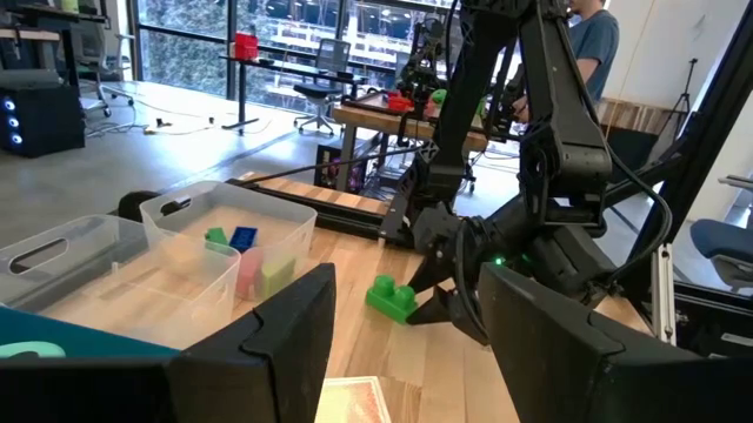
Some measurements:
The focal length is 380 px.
Report the depth value at the green brick near x=391, y=300. Measure in centimeters. Just the number. 47.9
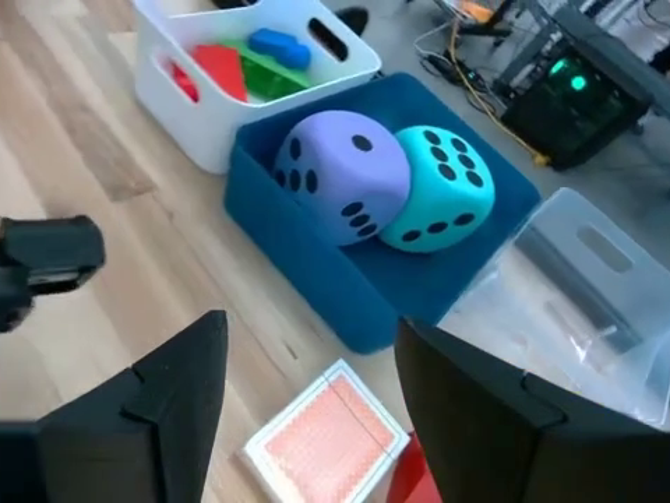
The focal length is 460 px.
Report the depth value at the purple die near x=342, y=162. Measure in centimeters. Just the number. 31.0
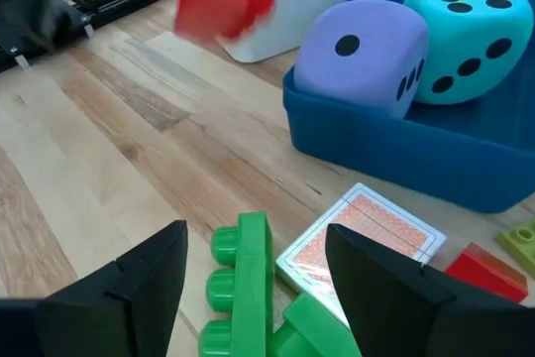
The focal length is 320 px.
Report the depth value at the purple die near x=362, y=55. Measure in centimeters. Just the number. 22.5
